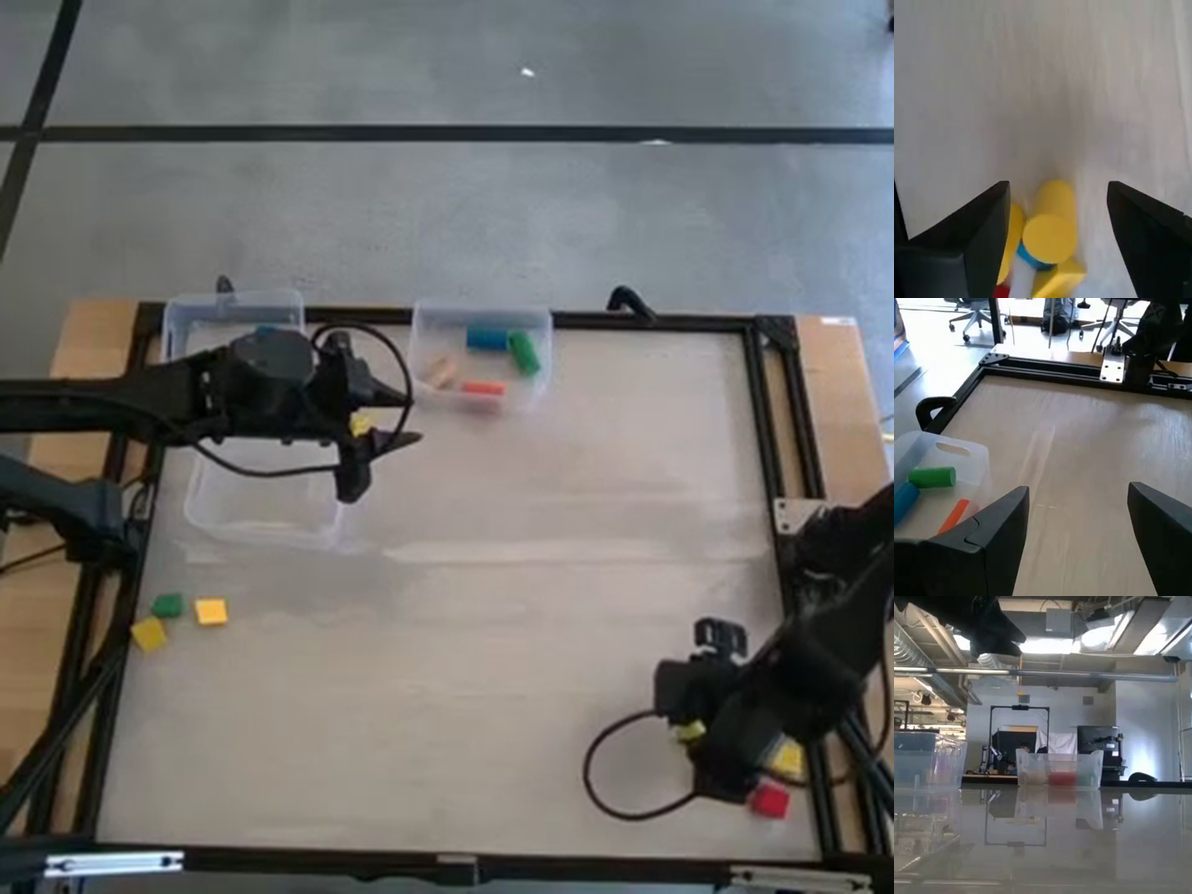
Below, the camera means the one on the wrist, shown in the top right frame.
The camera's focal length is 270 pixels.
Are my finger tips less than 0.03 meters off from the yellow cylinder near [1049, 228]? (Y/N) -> N.
